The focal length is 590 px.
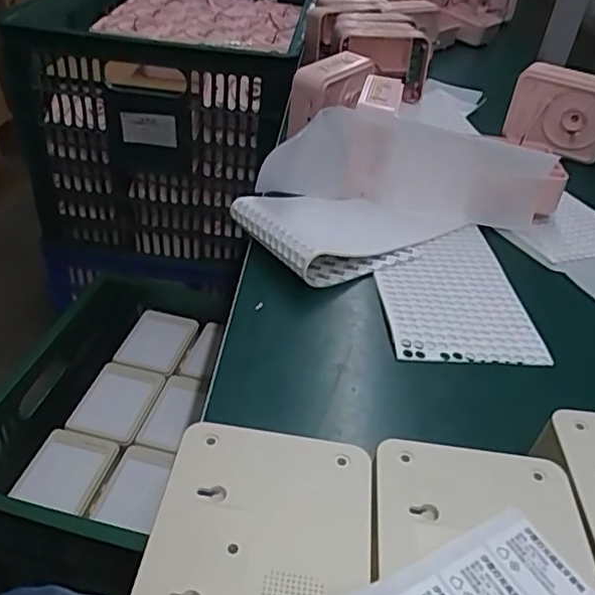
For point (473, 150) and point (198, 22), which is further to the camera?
point (198, 22)

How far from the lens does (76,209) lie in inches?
40.24

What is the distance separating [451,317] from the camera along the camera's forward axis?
49.6 cm

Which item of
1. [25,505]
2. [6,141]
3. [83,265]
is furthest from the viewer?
[6,141]

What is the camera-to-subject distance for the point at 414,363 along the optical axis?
452 mm

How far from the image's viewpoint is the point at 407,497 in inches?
11.86

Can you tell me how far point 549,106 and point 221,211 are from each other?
521 mm

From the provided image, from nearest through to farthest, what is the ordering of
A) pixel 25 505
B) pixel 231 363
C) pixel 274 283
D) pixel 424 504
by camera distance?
1. pixel 424 504
2. pixel 231 363
3. pixel 274 283
4. pixel 25 505

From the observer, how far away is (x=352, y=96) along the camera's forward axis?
2.335 feet

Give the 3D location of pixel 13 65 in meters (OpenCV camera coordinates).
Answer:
(-0.425, -0.346, 0.871)

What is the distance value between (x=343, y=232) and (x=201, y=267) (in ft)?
1.61

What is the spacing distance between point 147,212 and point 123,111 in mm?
177

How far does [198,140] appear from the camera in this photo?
92.8 cm

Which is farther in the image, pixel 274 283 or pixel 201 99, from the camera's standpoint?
pixel 201 99

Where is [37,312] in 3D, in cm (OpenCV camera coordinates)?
(-78.0, 4.5, 175.3)

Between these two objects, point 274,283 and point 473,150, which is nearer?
point 274,283

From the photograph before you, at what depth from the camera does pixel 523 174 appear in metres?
0.60

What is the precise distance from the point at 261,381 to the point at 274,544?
17.2 centimetres

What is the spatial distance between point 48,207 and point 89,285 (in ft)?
0.52

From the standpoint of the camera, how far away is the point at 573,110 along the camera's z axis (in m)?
0.74

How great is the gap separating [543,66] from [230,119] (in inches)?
17.30

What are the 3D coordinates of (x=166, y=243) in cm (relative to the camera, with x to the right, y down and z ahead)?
(-23.5, -9.8, 105.4)

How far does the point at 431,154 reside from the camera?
1.958ft
